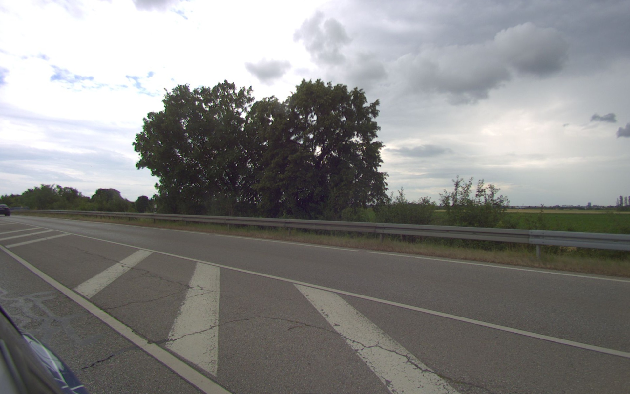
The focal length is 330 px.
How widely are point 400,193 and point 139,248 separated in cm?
959

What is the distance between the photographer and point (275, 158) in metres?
20.1

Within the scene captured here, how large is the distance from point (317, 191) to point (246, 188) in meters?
10.1

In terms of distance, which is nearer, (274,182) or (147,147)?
(274,182)

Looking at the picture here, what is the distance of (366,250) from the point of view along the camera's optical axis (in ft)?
31.2

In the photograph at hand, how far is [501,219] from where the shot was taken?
11.0 m

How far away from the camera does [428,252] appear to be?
8532 millimetres

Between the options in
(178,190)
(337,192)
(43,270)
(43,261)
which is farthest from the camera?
(178,190)

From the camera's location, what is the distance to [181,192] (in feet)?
74.9

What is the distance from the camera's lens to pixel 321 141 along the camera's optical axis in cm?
1852

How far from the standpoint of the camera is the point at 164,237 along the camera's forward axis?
13.5m

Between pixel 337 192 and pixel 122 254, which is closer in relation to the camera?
pixel 122 254

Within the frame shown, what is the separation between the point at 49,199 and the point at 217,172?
51.7m

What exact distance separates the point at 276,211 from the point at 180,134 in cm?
766

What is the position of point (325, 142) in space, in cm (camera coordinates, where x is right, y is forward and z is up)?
(89, 1896, 302)

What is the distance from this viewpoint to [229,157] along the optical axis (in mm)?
20399

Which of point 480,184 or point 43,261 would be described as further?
point 480,184

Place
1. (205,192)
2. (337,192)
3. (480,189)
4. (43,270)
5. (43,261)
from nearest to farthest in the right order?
1. (43,270)
2. (43,261)
3. (480,189)
4. (337,192)
5. (205,192)

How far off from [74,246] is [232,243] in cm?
519

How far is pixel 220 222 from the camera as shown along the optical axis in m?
15.6

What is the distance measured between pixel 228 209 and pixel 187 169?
15.6 ft

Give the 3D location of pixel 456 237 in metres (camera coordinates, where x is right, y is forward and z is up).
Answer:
(3.81, 8.50, -1.05)

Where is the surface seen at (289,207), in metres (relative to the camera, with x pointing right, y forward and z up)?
(-1.11, 17.42, -0.58)
